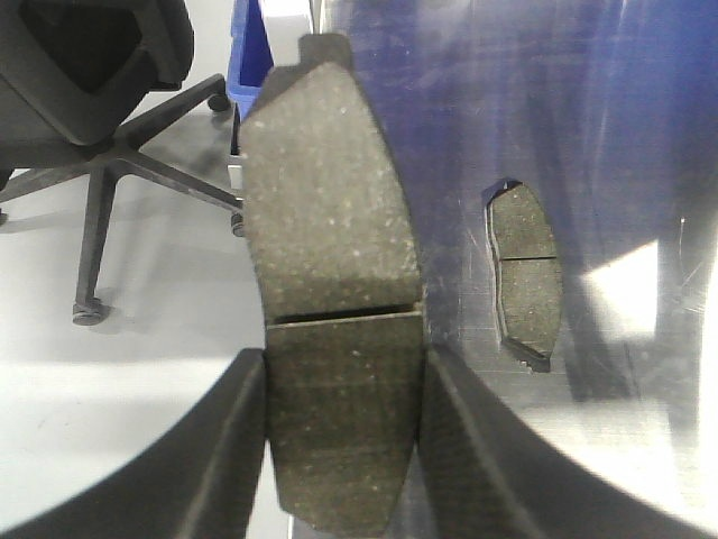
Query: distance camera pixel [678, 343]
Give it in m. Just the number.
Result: 0.294
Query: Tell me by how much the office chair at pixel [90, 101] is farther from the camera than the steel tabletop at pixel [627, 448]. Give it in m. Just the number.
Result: 0.475
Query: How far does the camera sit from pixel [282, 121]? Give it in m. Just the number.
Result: 0.108
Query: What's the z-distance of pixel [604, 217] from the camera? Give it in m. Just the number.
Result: 0.328
